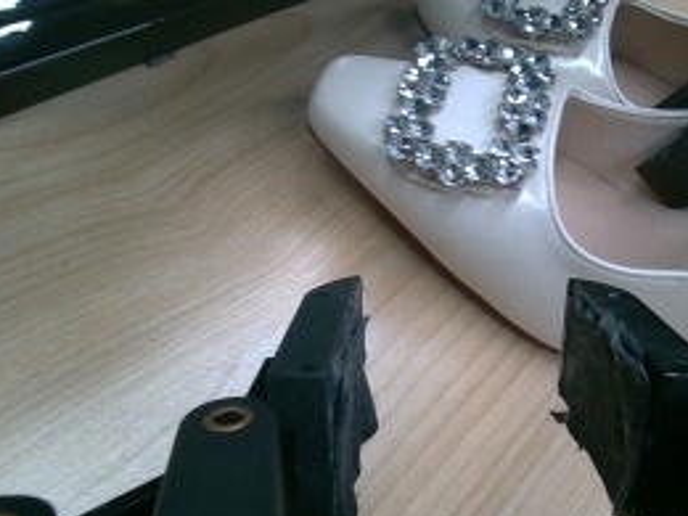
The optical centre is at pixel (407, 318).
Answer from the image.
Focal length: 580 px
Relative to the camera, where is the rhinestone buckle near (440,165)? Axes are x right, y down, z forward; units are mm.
(9, -41, 155)
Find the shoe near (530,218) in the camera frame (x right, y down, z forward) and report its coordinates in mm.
(32, -26, 151)
